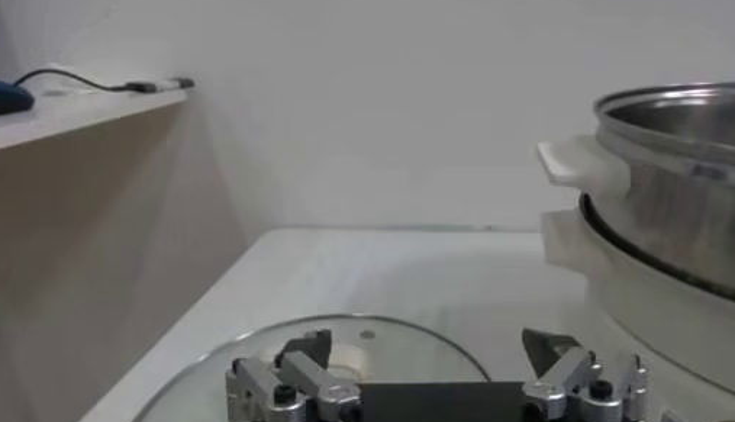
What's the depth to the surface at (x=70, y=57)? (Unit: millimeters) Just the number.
721

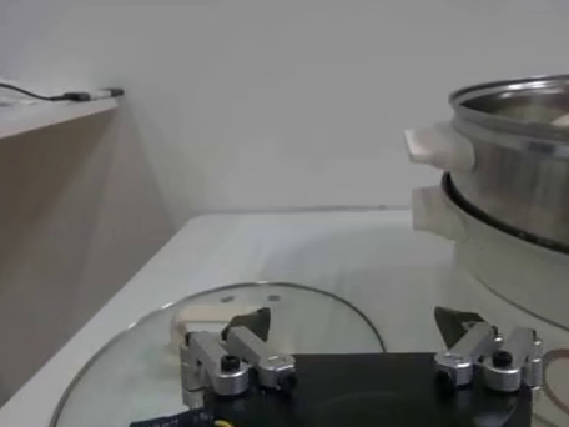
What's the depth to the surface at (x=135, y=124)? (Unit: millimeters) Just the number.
721

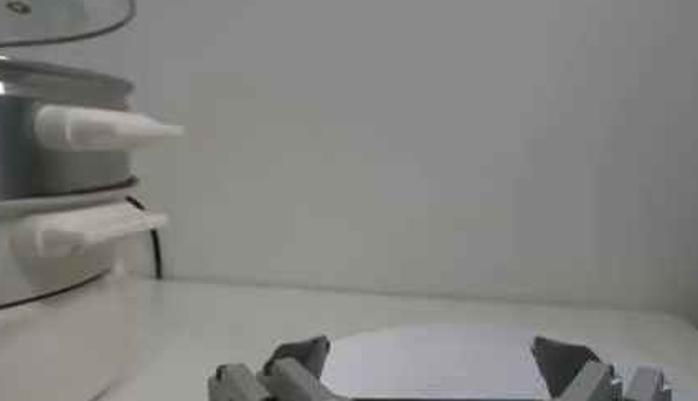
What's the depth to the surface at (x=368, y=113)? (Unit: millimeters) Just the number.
639

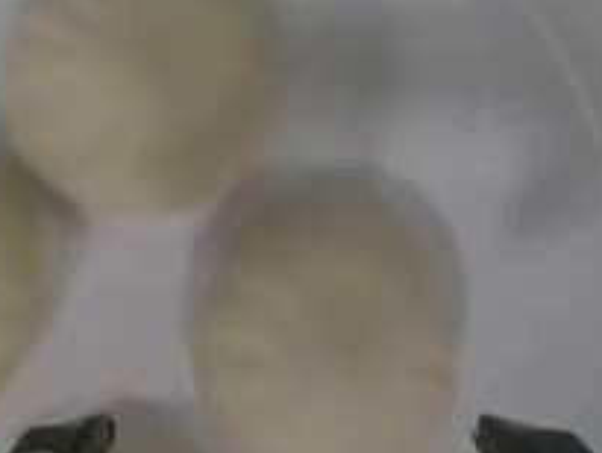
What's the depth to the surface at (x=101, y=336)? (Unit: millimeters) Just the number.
293

